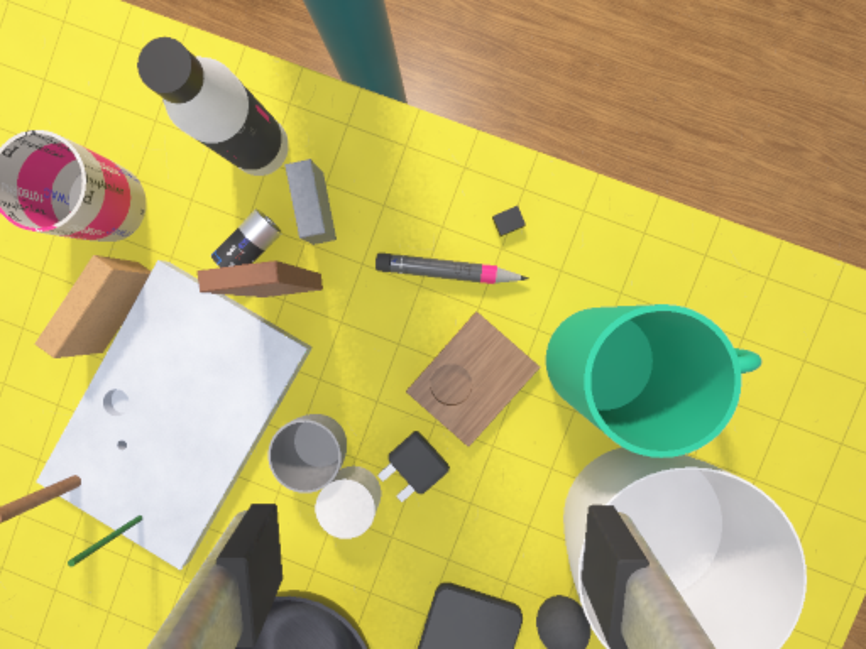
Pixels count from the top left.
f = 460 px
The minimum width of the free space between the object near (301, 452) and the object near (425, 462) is 2.9 centimetres.
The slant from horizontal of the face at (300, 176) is 0°.
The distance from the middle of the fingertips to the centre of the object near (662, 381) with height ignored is 12.2 centimetres.
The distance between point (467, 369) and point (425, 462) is 7.9 centimetres.
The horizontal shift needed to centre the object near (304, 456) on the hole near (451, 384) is 11.7 centimetres.
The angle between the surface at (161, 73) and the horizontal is 0°.
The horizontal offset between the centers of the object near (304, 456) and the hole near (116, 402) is 16.3 centimetres.
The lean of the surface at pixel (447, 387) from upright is 90°.
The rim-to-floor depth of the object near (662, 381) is 10.3 centimetres.
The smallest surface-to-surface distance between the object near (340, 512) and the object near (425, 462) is 0.5 centimetres.
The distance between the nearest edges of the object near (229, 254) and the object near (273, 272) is 1.1 centimetres.
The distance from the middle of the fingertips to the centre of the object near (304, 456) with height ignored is 11.0 centimetres.
